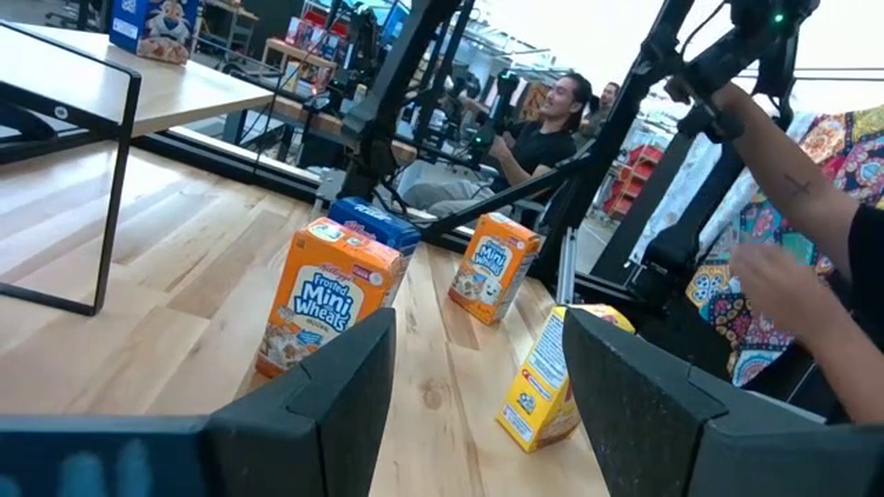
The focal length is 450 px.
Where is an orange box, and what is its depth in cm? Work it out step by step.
Location: (504, 243)
Endpoints: (469, 311), (515, 222)
Span in the image = √((515 - 469)² + (311 - 222)²) = 100 px
Real span ≈ 12.9 cm
Distance from the camera = focal length × real span / span in the image = 450 × 12.9 / 100 = 58.0 cm
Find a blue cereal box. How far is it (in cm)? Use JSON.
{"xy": [354, 213], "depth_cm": 38.3}
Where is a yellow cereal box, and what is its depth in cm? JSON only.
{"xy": [539, 416], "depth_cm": 37.0}
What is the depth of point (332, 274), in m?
0.310
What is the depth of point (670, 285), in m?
0.867
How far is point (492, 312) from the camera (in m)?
0.568
